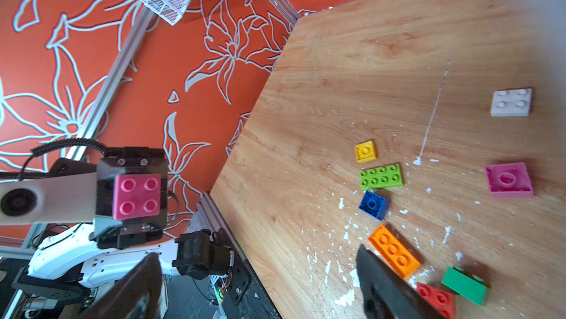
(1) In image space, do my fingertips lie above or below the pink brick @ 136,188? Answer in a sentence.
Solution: In the photo, the fingertips are below the pink brick @ 136,188.
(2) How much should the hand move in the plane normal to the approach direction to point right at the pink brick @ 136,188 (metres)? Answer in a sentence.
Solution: The alignment correction needed for the pink brick @ 136,188 in the tool frame is 0.108 m to the left and 0.028 m down.
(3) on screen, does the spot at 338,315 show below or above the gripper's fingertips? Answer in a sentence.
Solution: The spot at 338,315 appears below the gripper's fingertips in the image.
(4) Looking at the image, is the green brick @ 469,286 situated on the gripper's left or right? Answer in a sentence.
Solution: To bring the tool in line with the green brick @ 469,286, nudge it right.
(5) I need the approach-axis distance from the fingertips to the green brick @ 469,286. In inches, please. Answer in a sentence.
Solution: Moving straight along its axis, the tool tip reaches the level of the green brick @ 469,286 after 3.0 in.
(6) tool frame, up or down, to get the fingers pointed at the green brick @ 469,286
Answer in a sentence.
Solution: To aim directly at the green brick @ 469,286, the end effector must shift, in its own frame, down.
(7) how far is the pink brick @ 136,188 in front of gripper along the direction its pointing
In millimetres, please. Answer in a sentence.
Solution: To be level with the pink brick @ 136,188, the gripper must still advance 83 mm.
